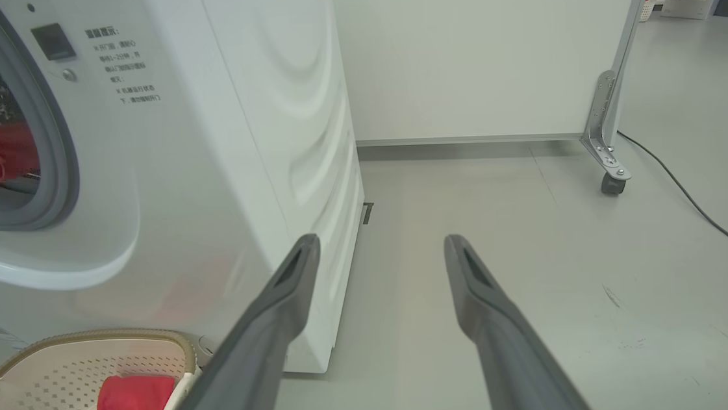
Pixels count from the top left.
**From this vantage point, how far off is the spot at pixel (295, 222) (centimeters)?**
It's 35.5 cm away.

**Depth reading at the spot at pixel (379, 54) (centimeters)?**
76.0 cm.

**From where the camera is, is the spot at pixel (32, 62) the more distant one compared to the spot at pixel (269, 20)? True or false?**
False

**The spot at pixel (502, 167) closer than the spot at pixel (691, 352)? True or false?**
False

